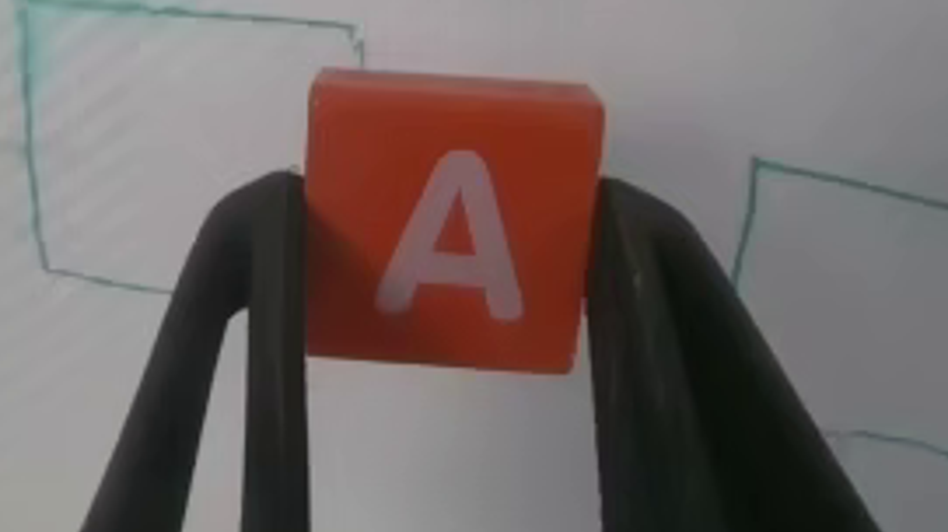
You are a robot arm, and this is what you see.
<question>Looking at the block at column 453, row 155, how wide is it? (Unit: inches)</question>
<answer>~1.1 inches</answer>
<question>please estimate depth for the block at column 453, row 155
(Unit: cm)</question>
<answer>~11.2 centimeters</answer>
